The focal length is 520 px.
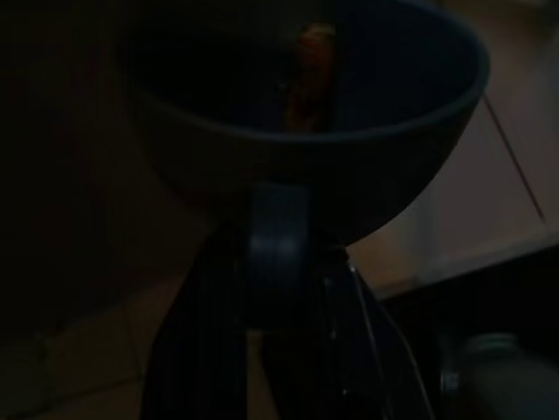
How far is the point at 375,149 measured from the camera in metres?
0.10

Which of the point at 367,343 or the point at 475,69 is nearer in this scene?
the point at 367,343

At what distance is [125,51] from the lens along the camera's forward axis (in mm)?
125

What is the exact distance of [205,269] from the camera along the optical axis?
3.59 inches

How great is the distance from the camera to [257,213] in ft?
0.31

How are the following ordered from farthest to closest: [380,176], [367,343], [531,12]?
[531,12], [380,176], [367,343]

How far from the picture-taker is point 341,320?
78mm

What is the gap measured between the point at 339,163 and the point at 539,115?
63.4cm

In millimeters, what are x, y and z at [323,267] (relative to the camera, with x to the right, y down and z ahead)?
(7, 10, 90)

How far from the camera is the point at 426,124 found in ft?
0.32

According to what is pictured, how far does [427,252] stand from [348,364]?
57.8cm

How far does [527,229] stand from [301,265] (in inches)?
23.52

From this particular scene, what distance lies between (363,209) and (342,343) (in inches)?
1.64

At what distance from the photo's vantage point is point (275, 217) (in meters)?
0.09

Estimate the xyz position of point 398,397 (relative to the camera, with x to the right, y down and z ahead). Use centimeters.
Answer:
(1.5, 2.4, 7.0)

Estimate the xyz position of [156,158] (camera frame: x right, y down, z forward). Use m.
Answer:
(-0.028, -0.012, 0.117)

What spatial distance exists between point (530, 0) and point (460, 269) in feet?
1.04

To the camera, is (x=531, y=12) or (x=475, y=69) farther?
(x=531, y=12)

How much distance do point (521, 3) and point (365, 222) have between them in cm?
61.7

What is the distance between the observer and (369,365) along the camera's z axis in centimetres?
7.2

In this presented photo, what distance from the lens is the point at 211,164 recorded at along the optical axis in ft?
0.33

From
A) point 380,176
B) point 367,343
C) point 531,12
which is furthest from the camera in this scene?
point 531,12

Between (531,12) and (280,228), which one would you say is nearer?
(280,228)
